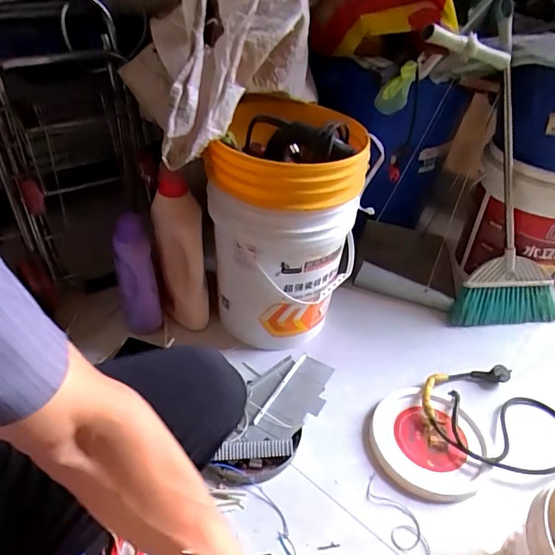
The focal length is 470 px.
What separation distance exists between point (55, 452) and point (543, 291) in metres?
1.20

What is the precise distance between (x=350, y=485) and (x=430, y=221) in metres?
0.85

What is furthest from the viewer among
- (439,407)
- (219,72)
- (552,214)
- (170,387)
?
(552,214)

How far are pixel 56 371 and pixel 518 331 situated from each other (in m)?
1.20

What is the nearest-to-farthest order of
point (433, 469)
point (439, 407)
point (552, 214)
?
point (433, 469) < point (439, 407) < point (552, 214)

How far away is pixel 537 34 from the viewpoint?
93.0 centimetres

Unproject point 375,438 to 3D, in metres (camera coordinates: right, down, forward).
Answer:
(0.186, 0.306, 0.896)

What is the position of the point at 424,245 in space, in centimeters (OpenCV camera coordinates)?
(41.4, -8.9, 132.7)

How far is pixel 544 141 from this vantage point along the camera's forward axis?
1.07 m

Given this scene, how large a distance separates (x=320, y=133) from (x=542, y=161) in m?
0.60

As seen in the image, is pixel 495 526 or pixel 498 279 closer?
pixel 495 526

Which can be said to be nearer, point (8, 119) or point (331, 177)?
point (331, 177)

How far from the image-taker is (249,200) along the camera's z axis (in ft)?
2.73

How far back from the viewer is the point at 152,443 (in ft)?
1.20

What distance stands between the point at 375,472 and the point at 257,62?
75.7cm

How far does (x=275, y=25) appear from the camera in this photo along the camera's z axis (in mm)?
741

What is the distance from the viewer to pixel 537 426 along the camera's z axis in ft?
3.19

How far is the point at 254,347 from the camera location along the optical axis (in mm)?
1070

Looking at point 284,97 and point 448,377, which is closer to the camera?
point 284,97

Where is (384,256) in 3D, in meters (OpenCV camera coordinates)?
(0.311, -0.062, 1.370)

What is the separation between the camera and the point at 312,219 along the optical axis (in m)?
0.83

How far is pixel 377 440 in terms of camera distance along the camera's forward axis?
893 millimetres

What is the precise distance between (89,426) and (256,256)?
573 mm
